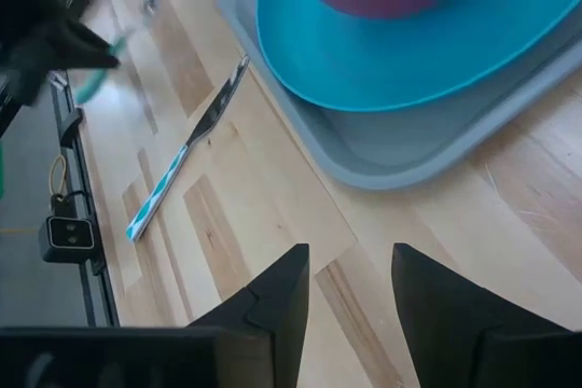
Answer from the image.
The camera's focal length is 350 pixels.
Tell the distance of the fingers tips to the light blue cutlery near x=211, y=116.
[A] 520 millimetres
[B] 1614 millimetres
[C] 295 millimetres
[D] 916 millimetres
C

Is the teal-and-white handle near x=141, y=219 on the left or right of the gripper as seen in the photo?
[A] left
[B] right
A

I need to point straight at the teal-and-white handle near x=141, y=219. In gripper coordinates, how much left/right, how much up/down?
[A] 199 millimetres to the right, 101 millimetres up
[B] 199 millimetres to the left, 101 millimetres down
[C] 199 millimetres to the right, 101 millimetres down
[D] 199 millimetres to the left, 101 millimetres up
B

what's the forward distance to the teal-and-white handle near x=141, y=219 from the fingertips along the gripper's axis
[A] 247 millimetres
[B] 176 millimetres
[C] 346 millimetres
A

